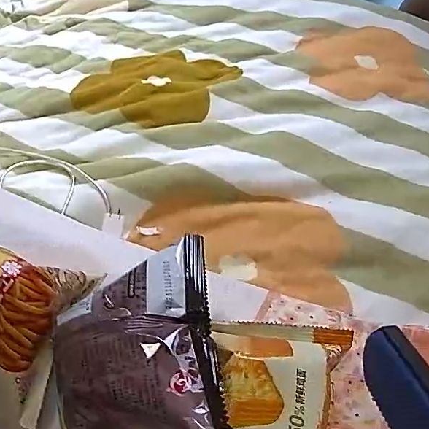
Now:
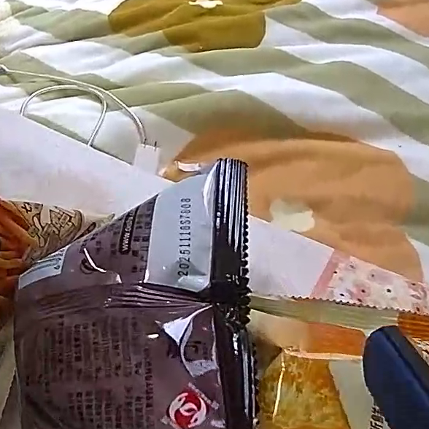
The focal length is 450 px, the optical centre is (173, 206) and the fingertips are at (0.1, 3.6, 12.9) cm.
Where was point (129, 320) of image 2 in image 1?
[140, 336]
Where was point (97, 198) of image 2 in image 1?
[91, 262]
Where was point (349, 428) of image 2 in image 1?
[281, 399]
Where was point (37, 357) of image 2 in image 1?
[80, 364]
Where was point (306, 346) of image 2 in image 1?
[248, 350]
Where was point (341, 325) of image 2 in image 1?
[273, 338]
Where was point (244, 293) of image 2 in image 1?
[207, 317]
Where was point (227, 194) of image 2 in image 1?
[192, 257]
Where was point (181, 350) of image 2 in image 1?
[172, 351]
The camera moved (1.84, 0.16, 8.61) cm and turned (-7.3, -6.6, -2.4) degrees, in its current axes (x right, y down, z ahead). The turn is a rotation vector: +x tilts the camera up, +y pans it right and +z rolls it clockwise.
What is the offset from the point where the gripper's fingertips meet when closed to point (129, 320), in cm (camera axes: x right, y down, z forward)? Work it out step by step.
Match in image 1: (140, 336)
Lens distortion: small
Corrected for the turn = (140, 336) rotated by (7.3, 6.6, 2.4) degrees = (188, 275)
Parallax in x = 188 - 129 = 59 px
Pixels from centre = 188 - 173 = 15 px
Depth = (focal length * move right - pixels from centre * move ahead) / parallax = (450 * 1.84 - 15 * 8.61) / 59 = (828 - 129.15) / 59 = 698.85 / 59 = 11.8 cm
Right of the camera = (x - centre x) * depth / focal length = (129 - 173) * 11.8 / 450 = -1.2 cm
Down from the camera = (y - centre y) * depth / focal length = (320 - 206) * 11.8 / 450 = 3.0 cm
From the fingertips = (right, down, depth) - fingertips = (-1.2, 3.0, 11.8) - (0.1, 3.6, 12.9) = (-1.3, -0.6, -1.1) cm
Between the fingers? yes
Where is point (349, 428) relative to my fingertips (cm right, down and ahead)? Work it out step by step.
Match in image 1: (281, 399)
Lens distortion: too large to triangulate
Depth: about 12.7 cm
Right of the camera: about 5.8 cm
Down from the camera: about 7.3 cm
From the fingertips = (right, down, depth) - fingertips = (5.8, 7.3, 12.7) - (0.1, 3.6, 12.9) = (5.7, 3.7, -0.2) cm
Between the fingers? no
